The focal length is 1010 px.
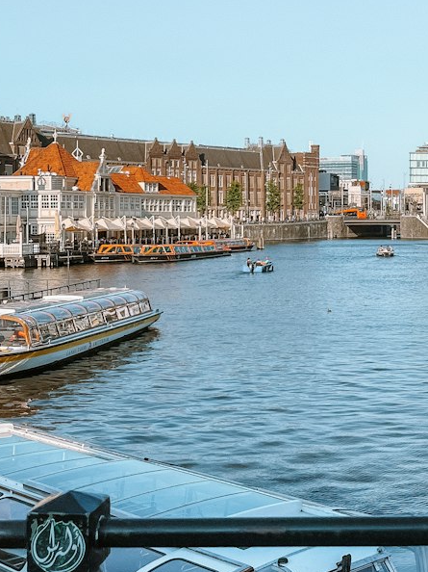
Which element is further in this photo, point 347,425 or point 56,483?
point 347,425

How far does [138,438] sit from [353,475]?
780cm

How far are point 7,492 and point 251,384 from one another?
94.4 feet

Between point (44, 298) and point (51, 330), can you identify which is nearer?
point (51, 330)

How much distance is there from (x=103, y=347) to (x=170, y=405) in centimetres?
1406

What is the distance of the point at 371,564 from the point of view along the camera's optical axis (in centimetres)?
1050

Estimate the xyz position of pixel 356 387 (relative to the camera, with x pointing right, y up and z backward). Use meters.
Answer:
(5.58, -3.98, -39.45)

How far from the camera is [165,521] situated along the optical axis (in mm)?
2339

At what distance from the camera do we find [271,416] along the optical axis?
1346 inches

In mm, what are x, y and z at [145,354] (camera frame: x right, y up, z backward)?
(-3195, -3255, -48823)

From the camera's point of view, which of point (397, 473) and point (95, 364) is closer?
point (397, 473)

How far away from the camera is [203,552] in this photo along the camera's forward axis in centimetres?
1050

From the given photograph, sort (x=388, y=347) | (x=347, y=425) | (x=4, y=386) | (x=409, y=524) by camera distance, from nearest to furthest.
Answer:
(x=409, y=524), (x=347, y=425), (x=4, y=386), (x=388, y=347)

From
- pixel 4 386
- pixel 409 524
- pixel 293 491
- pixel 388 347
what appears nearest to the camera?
pixel 409 524

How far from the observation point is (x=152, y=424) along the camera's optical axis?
110 feet

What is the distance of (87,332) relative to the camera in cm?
4794

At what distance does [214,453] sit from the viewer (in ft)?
96.2

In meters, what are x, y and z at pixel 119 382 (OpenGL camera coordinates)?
(-3.73, -3.86, -41.33)

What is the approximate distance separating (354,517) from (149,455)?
2702 centimetres

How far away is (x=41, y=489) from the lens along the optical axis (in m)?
12.5

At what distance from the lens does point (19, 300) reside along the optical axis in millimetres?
50710

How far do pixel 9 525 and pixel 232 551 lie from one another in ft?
29.9

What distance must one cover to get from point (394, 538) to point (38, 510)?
0.81 m
